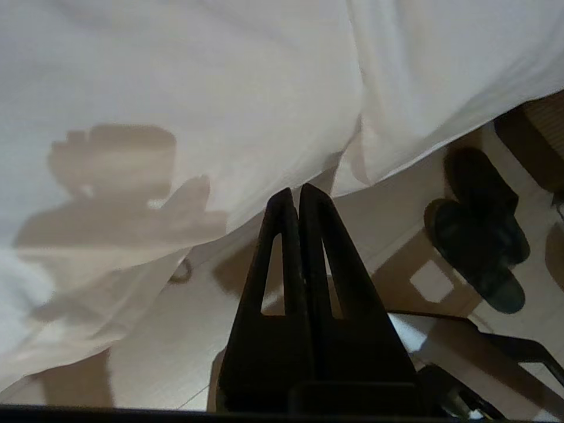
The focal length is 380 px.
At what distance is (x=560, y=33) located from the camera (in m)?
0.348

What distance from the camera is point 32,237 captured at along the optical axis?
21.3 centimetres

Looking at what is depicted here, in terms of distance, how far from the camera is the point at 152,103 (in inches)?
9.16

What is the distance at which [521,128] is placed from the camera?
94.3 centimetres

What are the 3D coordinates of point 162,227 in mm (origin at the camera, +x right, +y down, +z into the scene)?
(-87, 12, 274)

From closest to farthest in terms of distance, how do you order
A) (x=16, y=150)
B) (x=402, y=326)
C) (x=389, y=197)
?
(x=16, y=150), (x=402, y=326), (x=389, y=197)

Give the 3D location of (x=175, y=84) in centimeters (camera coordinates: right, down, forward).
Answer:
(-6.7, -8.0, 23.8)

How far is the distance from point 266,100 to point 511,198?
83.9 centimetres

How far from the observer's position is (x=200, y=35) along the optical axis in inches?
9.47

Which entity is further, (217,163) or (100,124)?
(217,163)

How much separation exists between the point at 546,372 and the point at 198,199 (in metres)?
0.664

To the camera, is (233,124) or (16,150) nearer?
(16,150)

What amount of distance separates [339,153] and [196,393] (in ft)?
1.752

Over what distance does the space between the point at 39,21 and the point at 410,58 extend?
26.2 cm

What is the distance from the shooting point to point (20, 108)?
200mm

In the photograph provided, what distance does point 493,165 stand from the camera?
3.033 ft

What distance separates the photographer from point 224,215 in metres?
0.320

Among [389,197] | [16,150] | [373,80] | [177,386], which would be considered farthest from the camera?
[389,197]

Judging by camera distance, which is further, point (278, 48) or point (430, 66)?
point (430, 66)

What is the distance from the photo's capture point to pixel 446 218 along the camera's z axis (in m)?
0.856

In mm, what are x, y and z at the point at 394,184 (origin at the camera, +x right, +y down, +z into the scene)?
(251, -59, 858)

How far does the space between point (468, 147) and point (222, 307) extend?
2.247 ft

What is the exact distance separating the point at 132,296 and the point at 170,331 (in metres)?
0.387
